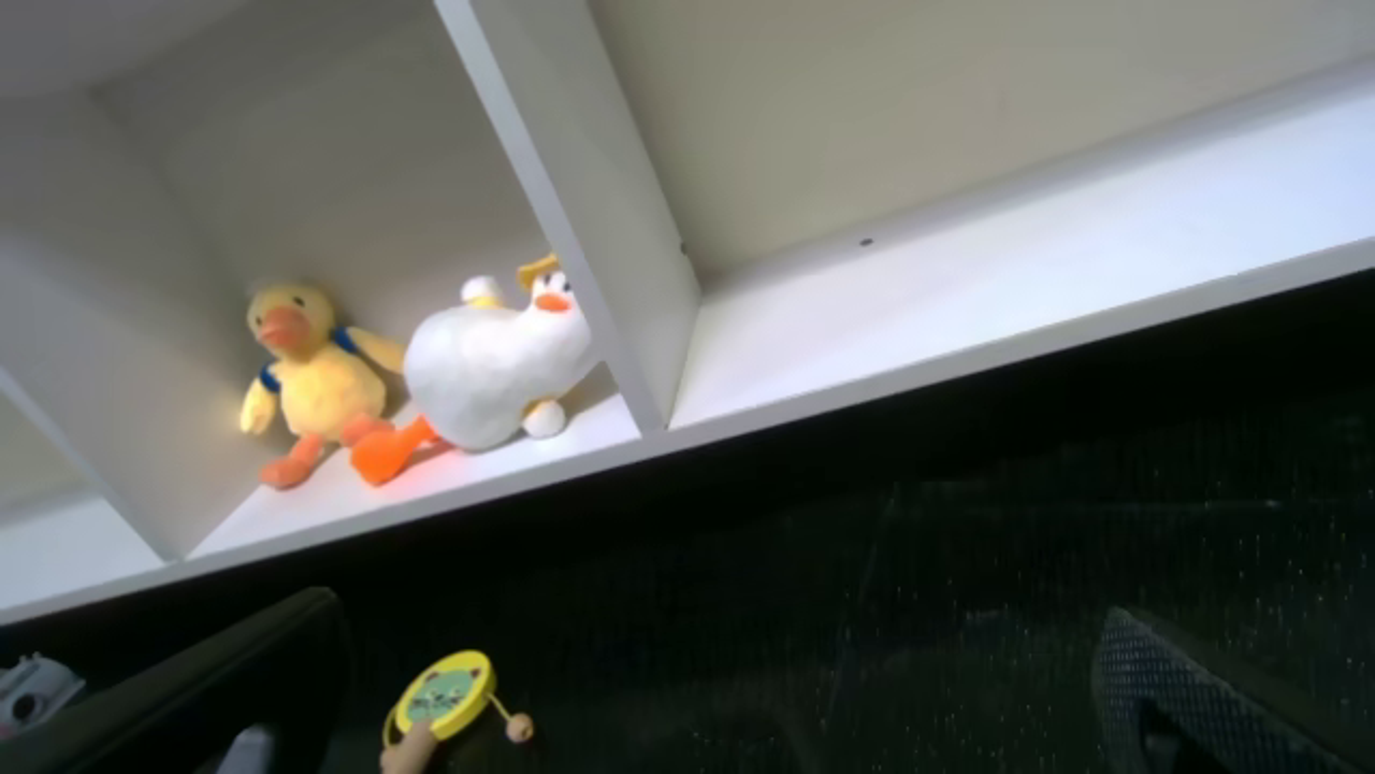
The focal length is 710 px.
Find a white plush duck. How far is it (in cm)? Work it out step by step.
Location: (495, 360)
Opposite edges: (444, 310), (487, 448)
Size in pixels = sqrt((487 - 444)^2 + (448 - 310)^2) = 145 px
Real size: about 7.4 cm
Distance = focal length * real size / size in pixels = 710 * 7.4 / 145 = 36.2 cm
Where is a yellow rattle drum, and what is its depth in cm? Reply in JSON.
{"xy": [450, 699], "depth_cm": 33.8}
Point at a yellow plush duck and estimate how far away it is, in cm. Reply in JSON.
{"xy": [301, 388], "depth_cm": 44.9}
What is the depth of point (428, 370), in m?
0.358
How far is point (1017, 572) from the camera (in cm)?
29.4
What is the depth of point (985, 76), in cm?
42.1
